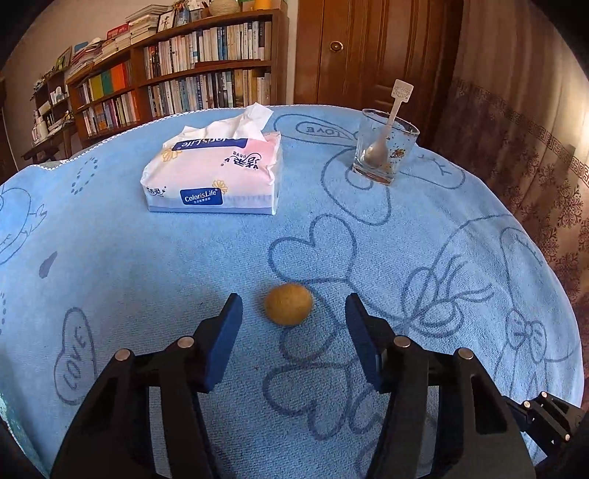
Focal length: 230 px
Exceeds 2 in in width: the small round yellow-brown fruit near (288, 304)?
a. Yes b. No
b
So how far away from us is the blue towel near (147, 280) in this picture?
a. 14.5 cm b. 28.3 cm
a
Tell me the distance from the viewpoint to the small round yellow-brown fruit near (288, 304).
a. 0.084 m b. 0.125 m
b
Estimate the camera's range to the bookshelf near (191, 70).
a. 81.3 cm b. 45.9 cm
a
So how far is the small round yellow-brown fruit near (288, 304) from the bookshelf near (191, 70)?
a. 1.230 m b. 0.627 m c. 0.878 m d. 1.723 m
a
